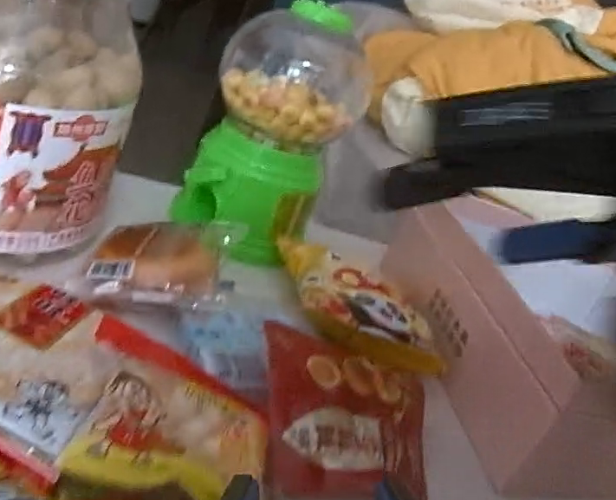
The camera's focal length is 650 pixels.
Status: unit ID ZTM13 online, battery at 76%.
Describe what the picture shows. A slightly blurry close-up shows assorted packaged snacks spread out beside a toy-like dispenser, a big plastic jar and an open box, with dark gripper parts reaching in from the right.
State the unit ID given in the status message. The unit ID is ZTM13.
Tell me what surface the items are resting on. They are resting on a white or pale tabletop.
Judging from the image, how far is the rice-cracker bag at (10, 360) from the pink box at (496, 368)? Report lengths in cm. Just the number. 21.1
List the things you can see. There are several snack packets, a wrapped bun, a green dispenser with a clear globe, a large clear plastic jar, an open pink box and some orange and white fabric items.
